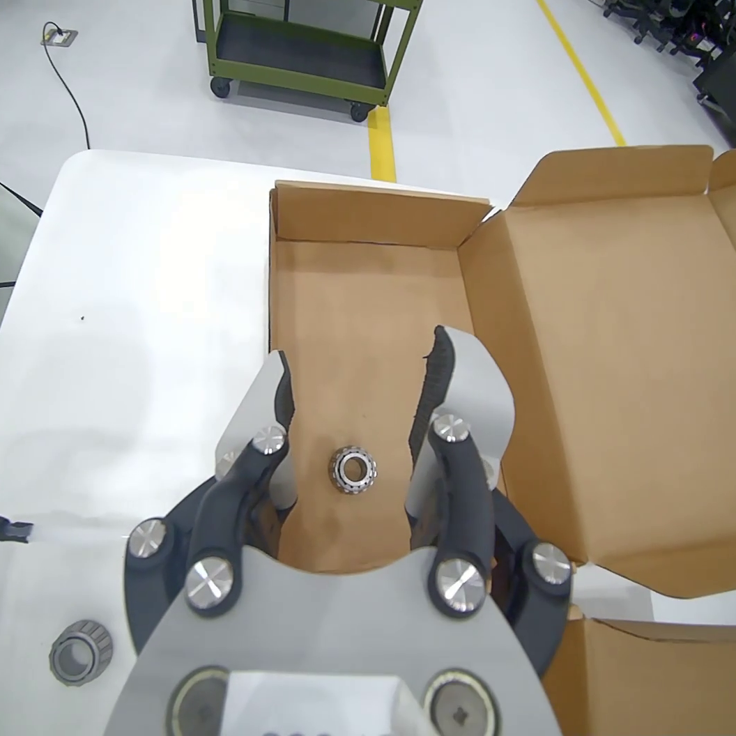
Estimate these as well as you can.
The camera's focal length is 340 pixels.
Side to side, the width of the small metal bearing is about four centimetres.
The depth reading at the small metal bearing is twenty-seven centimetres.
